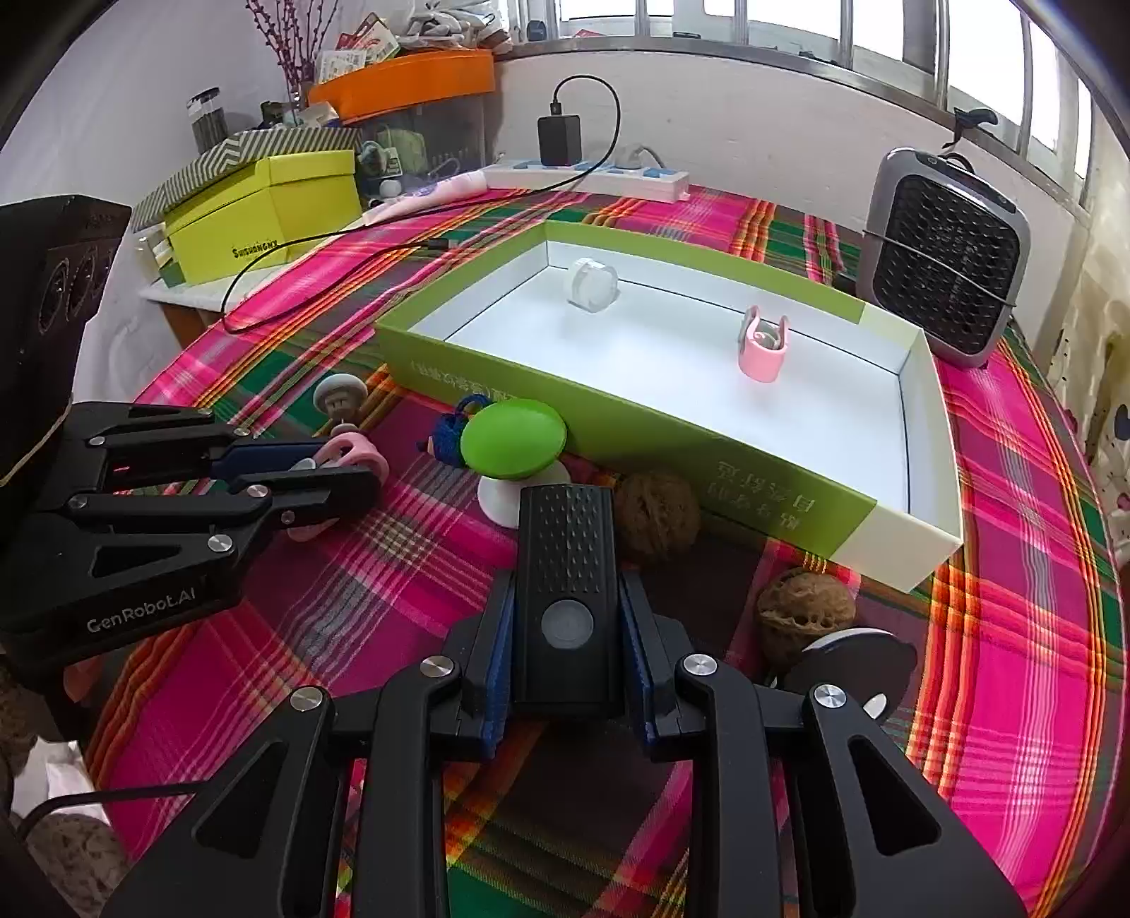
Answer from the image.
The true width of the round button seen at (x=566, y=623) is 1.3 centimeters.
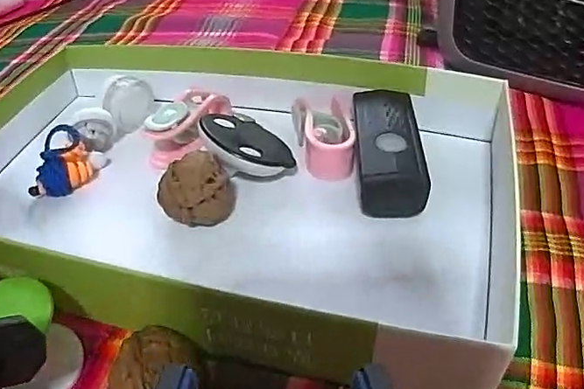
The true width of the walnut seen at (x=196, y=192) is 2.8 centimeters.
